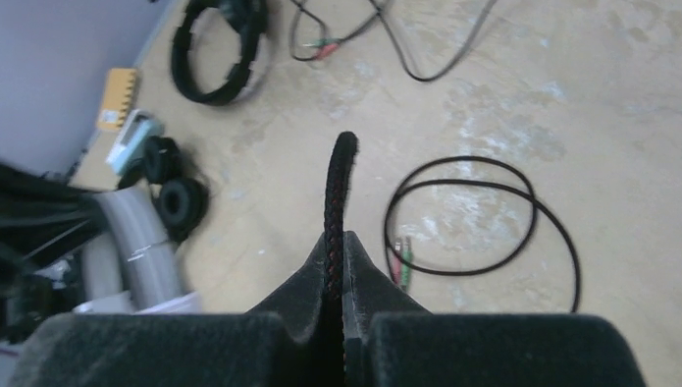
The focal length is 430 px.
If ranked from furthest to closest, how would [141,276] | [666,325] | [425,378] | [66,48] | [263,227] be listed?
1. [66,48]
2. [263,227]
3. [666,325]
4. [141,276]
5. [425,378]

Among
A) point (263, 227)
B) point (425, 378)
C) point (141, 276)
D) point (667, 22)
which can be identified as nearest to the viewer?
point (425, 378)

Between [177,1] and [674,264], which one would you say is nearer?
[674,264]

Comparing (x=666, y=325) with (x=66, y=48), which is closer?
(x=666, y=325)

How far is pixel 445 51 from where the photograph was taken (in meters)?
0.45

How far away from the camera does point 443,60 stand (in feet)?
1.46

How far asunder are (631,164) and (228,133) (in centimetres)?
46.3

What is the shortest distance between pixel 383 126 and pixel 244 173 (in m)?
0.20

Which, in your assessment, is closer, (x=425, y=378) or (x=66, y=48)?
(x=425, y=378)

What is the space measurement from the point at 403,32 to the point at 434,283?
273 mm

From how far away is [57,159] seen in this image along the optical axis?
78.8cm

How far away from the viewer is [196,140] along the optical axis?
61.2 centimetres

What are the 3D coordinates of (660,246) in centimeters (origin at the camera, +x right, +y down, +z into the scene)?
(25.6, 4.2, 33.5)

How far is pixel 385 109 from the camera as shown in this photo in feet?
1.54

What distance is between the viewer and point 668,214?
33.5 cm

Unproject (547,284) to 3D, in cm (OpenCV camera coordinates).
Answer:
(18.1, 8.0, 37.1)

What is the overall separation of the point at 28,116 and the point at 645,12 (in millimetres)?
857

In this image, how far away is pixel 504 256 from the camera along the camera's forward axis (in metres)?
0.39

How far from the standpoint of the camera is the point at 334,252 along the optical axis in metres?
0.12

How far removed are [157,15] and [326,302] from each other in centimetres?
79.4

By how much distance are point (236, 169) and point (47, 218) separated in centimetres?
29.0

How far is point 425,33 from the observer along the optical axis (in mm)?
459

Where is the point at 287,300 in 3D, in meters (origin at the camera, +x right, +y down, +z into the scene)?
(-0.011, 0.021, 0.085)
